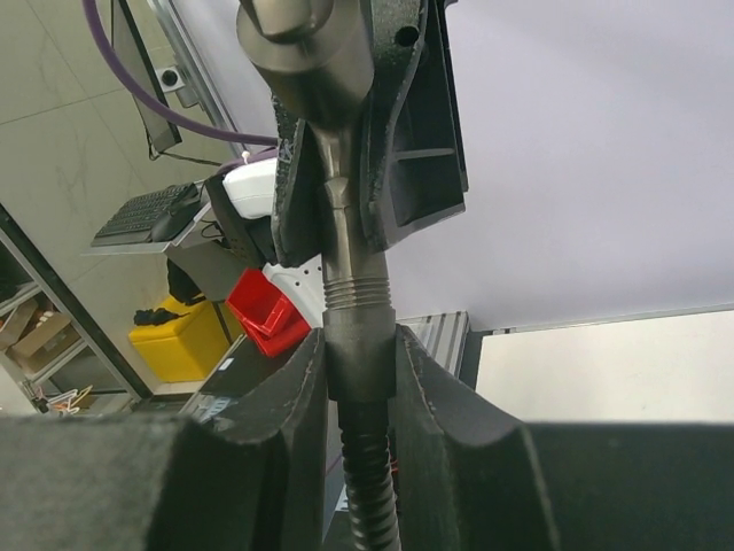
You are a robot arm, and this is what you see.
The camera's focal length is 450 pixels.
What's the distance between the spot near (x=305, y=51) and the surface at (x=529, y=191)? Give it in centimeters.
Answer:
67 cm.
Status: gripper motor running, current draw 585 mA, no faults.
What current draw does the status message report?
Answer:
The reported current draw is 585 mA.
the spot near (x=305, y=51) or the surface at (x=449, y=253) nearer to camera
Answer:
The spot near (x=305, y=51).
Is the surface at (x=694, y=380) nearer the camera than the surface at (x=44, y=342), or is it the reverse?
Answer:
The surface at (x=694, y=380).
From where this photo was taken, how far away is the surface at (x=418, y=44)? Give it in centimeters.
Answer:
14 cm.
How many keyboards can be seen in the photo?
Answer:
There is one keyboard.
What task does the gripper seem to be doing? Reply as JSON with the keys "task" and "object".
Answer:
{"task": "gripping a metal fitting", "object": "metal fitting with a ribbed hose below it"}
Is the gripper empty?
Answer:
No, it is holding a metal fitting.
